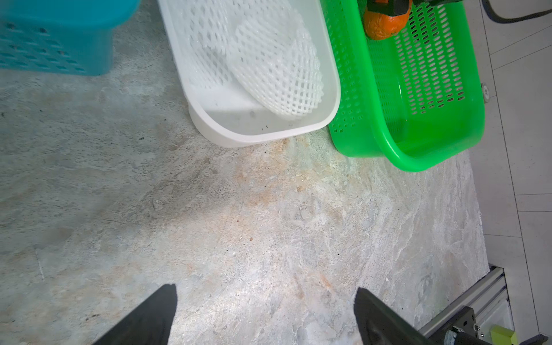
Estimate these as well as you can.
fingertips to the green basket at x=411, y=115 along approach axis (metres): 0.308
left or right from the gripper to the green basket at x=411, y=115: right
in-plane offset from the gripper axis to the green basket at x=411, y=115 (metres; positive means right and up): (0.267, 0.028)
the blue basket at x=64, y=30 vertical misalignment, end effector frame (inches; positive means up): 4.2
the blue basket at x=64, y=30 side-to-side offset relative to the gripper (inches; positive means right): -3.6
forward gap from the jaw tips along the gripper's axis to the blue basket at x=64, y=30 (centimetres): 4.3
